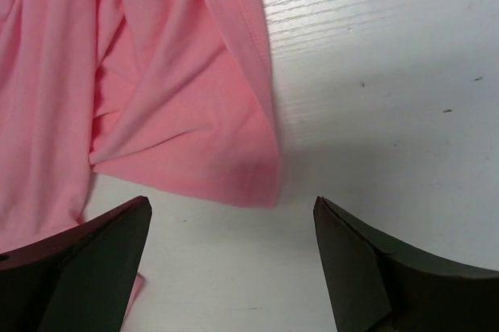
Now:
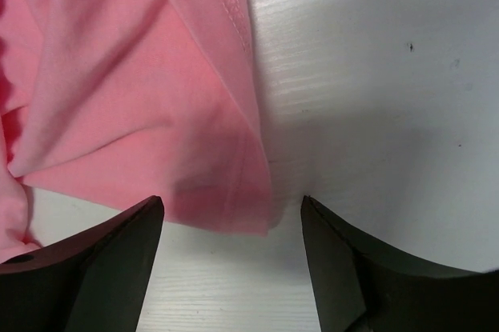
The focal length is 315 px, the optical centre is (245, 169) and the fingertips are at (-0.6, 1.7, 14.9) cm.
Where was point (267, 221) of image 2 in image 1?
[275, 197]
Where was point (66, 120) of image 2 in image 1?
[141, 122]
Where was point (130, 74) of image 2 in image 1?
[191, 94]
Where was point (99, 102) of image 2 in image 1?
[167, 111]
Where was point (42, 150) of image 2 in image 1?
[120, 143]
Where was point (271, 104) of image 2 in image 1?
[281, 116]
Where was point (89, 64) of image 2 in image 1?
[167, 86]
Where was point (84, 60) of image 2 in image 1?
[164, 83]
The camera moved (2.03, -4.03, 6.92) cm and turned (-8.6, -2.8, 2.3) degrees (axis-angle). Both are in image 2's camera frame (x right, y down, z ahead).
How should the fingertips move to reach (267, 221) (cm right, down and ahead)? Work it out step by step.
In image 1: (275, 197)
Lens distortion: small
Corrected for the turn = (275, 197) rotated by (8.6, 2.8, -2.3) degrees = (291, 148)
Shift in y = 148 - 221 = -73 px
Pixels from centre = 148 - 169 = -21 px
Depth = (focal length * move down - pixels from centre * move ahead) / shift = (315 * (-4.03) - (-21) * 6.92) / (-73) = (-1269.45 - (-145.32)) / (-73) = -1124.13 / (-73) = 15.4 cm
Right of the camera = (x - centre x) * depth / focal length = (267 - 245) * 15.4 / 315 = 1.1 cm
Down from the camera = (y - centre y) * depth / focal length = (221 - 169) * 15.4 / 315 = 2.5 cm
Offset = (right, down, depth) - fingertips = (1.1, 2.5, 15.4) - (-0.6, 1.7, 14.9) = (1.7, 0.8, 0.5) cm
If I closed now, would that point be between the fingertips? yes
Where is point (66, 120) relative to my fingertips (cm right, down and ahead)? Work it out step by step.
In image 1: (141, 122)
Lens distortion: small
Corrected for the turn = (141, 122) rotated by (8.6, 2.8, -2.3) degrees = (152, 77)
Shift in x = 152 - 66 = 86 px
Pixels from centre = 152 - 245 = -93 px
Depth = (focal length * move right - pixels from centre * move ahead) / shift = (315 * 2.03 - (-93) * 6.92) / 86 = (639.45 - (-643.56)) / 86 = 1283.01 / 86 = 14.9 cm
Right of the camera = (x - centre x) * depth / focal length = (66 - 245) * 14.9 / 315 = -8.5 cm
Down from the camera = (y - centre y) * depth / focal length = (120 - 169) * 14.9 / 315 = -2.3 cm
Offset = (right, down, depth) - fingertips = (-8.5, -2.3, 14.9) - (-0.6, 1.7, 14.9) = (-7.9, -4.0, 0.0) cm
If I closed now, would that point be between the fingertips? no
